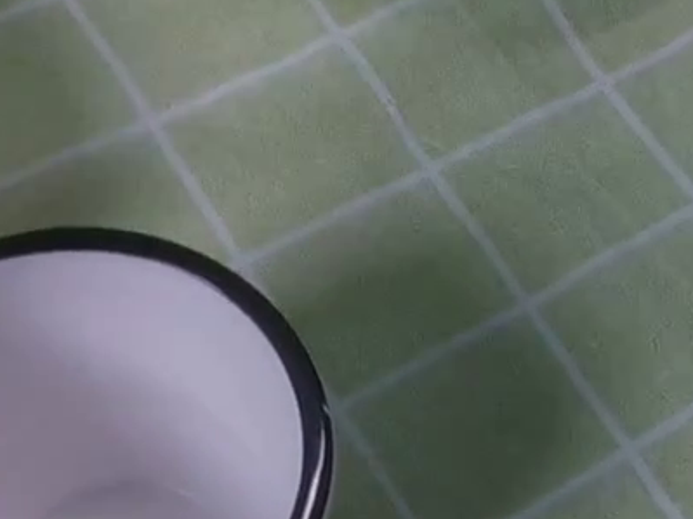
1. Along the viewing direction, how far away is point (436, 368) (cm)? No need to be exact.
Maybe 33 cm.
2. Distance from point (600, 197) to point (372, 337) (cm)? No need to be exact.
It comes to 6 cm.
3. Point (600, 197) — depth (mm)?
Roughly 355 mm.
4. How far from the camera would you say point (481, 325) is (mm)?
That's 340 mm.
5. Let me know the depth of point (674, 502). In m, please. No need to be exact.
Point (674, 502) sits about 0.32 m away.
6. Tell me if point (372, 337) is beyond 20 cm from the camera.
yes
